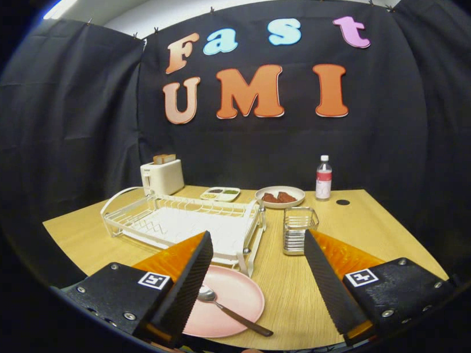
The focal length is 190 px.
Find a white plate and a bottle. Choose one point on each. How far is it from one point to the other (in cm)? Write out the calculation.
White plate: at (275, 188), depth ≈ 77.8 cm
Bottle: at (323, 185), depth ≈ 64.4 cm
Difference in the image plane ≈ 16.7 cm
Depth difference = 77.8 - 64.4 = 13.4 cm
Straight-line distance = sqrt(difference in the image plane^2 + depth difference^2) = sqrt(16.7^2 + 13.4^2) = 21.4 cm
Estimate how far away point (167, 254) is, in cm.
9.7
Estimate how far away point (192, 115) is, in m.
0.94
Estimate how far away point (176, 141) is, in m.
0.99
